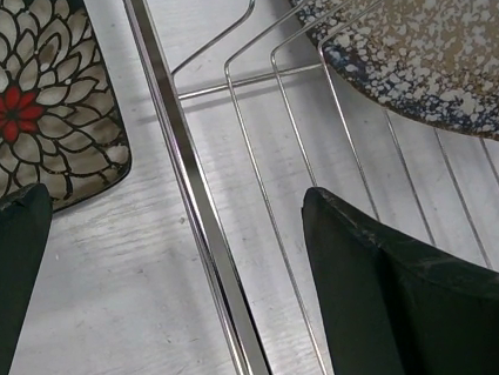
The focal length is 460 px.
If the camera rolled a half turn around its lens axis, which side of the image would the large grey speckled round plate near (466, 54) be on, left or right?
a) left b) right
a)
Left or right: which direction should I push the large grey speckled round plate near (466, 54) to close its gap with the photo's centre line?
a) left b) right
a)
